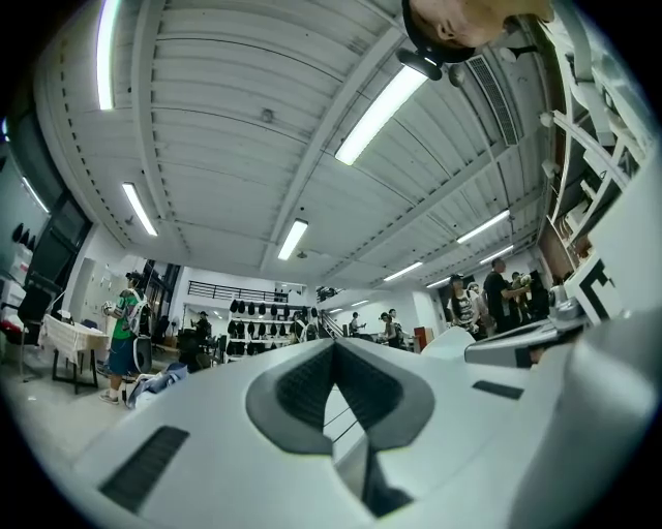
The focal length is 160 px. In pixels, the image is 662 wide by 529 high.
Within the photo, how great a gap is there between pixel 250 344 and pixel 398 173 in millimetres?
3812

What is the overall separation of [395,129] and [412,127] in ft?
0.631

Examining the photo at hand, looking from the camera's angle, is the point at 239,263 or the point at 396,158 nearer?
the point at 396,158

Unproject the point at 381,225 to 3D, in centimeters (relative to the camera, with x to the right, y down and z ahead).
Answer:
(90.5, -71.2, 279.9)

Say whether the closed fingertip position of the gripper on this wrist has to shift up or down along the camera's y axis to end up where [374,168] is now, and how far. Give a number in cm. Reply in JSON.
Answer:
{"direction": "up", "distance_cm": 125.4}

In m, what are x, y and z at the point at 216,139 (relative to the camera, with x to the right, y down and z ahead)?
(-1.246, -1.338, 1.184)

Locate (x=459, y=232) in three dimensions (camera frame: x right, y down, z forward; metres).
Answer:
(3.006, -0.732, 3.070)

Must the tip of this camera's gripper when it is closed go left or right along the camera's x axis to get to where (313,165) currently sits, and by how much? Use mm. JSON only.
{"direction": "left", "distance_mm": 231}

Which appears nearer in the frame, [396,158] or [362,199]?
[396,158]

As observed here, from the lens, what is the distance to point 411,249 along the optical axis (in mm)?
3622

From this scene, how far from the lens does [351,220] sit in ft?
8.642

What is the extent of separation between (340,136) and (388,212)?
1.465 metres

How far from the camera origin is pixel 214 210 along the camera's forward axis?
207.0cm

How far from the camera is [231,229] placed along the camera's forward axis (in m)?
2.535

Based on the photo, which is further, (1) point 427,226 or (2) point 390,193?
(1) point 427,226

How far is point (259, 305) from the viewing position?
9.925 ft

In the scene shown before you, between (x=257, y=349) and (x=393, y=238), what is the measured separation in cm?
359.4

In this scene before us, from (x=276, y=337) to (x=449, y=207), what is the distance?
13.820 ft

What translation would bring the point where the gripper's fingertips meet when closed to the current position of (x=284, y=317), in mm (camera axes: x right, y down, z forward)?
(-1054, 1136, 3150)

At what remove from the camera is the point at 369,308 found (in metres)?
5.517

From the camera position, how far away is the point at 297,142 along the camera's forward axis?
1398mm

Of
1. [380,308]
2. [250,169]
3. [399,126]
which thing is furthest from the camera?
[380,308]

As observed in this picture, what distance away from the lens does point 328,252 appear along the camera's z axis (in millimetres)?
3538

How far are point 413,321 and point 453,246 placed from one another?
273.6cm

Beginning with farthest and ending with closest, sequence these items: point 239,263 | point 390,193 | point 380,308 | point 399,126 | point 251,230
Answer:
1. point 380,308
2. point 239,263
3. point 251,230
4. point 390,193
5. point 399,126

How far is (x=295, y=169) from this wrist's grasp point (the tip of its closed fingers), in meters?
2.043

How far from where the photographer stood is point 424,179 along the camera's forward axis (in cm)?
188.1
